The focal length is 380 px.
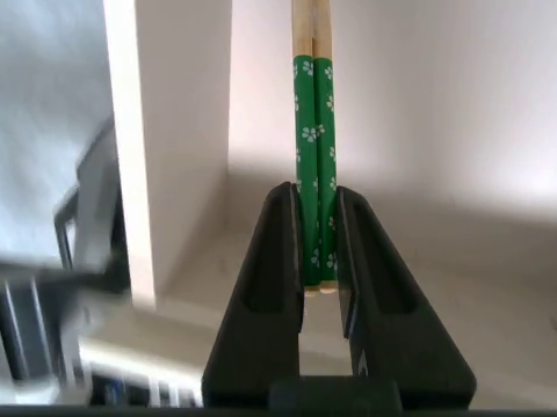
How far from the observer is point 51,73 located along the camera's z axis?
2.544 feet

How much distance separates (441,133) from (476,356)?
0.169 m

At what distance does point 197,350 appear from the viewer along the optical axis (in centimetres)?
24.5

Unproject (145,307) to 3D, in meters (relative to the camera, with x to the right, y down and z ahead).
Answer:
(-0.093, 0.070, 0.269)

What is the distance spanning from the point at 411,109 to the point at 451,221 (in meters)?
0.107

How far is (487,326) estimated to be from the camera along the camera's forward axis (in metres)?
0.273

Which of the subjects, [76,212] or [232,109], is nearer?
[232,109]

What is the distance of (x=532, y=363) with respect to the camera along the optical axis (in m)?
0.240

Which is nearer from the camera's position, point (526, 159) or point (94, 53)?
point (526, 159)

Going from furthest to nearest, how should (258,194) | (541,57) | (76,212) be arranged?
(76,212) > (258,194) > (541,57)

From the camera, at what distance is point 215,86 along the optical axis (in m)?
0.295

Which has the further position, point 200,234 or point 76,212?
point 76,212

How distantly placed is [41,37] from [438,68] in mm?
775

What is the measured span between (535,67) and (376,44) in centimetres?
11.6

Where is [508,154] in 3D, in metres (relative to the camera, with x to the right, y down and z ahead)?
(0.185, -0.043, 0.297)

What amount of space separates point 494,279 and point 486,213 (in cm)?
6.1

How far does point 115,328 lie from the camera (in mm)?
258

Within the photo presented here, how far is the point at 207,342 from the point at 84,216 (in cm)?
44.8

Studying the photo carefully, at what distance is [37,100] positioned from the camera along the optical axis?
820 millimetres

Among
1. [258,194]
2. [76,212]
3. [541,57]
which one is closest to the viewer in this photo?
[541,57]

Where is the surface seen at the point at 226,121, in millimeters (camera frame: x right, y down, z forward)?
(-45, -77, 336)

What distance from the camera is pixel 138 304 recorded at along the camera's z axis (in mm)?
269

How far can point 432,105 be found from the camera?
29.6 centimetres
